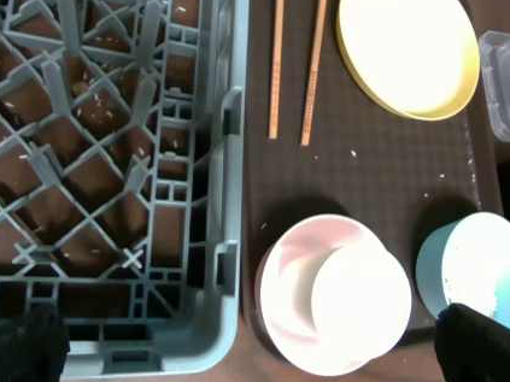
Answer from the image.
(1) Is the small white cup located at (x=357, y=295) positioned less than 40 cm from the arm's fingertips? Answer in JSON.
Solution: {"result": true}
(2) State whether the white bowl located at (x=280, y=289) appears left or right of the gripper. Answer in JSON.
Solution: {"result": "right"}
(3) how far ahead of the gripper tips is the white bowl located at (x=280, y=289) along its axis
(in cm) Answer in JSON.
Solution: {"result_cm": 14.8}
